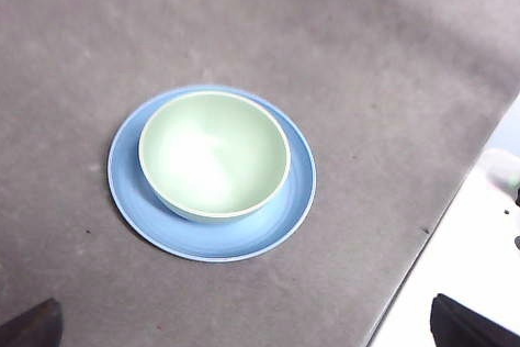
### Given the gripper's current pointing direction, how far ahead of the fingertips is the bowl at pixel <215, 154>? A rough figure will do. Tell me briefly.
About 15 in, forward only.

### depth from camera for the plate at pixel <295, 202>
A rough figure will do. Tell me briefly.
I'd say 19 in.

### Is the bowl at pixel <215, 154> leftward or rightward of the gripper? Tell me briefly.
Confirmed: left.

### which way to nudge the arm for the plate at pixel <295, 202>, left or right
Tell me briefly.
Right.

